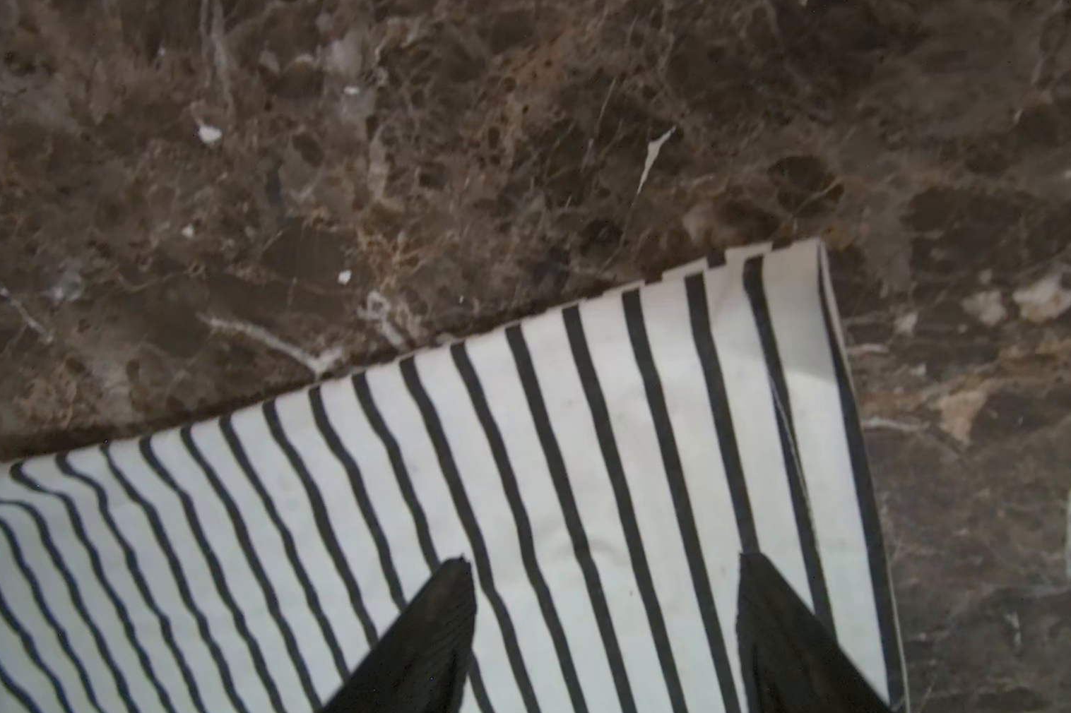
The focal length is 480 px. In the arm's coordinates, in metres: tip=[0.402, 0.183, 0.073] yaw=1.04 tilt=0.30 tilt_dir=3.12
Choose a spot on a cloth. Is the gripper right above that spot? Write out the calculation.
Cloth: at (169, 584)
Going straight down, the gripper lands at: (633, 444)
Error right in the picture ≈ -0.186 m
Error up in the picture ≈ -0.071 m
Picture right, in the arm's axes = (cos(yaw), sin(yaw)) = (cos(1.04), sin(1.04)) = (0.506, 0.862)
Picture up, in the arm's axes = (-sin(yaw), cos(yaw)) = (-0.862, 0.506)
Move = error right * picture right + error up * picture up = -0.186 * (0.506, 0.862) + (-0.071) * (-0.862, 0.506) = (-0.033, -0.196) m
Target = tip + move = (0.402, 0.183) + (-0.033, -0.196) = (0.369, -0.013) m
Length of the move = sqrt((-0.033)^2 + (-0.196)^2) = 0.199 m
Lined up (within 0.02 m)? 0.199 >= 0.02, so no
